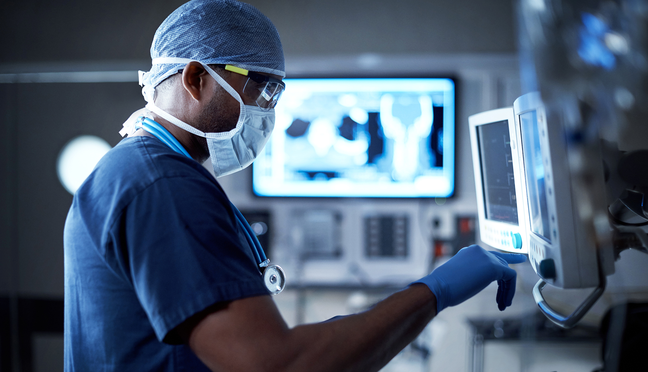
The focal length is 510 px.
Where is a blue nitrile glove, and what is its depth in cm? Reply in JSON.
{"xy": [473, 276], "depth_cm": 93.3}
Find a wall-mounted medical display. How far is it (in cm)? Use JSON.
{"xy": [361, 139], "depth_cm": 228.7}
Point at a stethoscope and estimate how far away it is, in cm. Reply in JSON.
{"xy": [257, 251], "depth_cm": 95.1}
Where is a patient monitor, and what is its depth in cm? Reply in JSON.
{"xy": [560, 209], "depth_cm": 75.1}
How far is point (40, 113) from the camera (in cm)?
227.4
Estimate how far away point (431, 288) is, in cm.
85.0
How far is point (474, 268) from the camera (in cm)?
94.0
